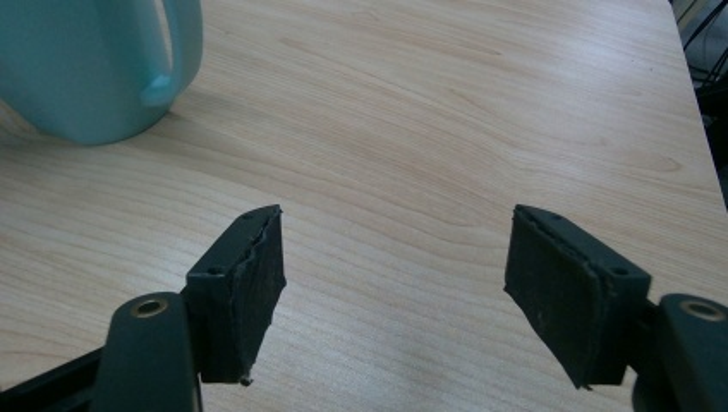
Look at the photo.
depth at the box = Box not visible.
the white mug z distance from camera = Not in this picture.
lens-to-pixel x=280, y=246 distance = 9.7 cm.
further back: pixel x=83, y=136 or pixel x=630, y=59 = Pixel x=630, y=59.
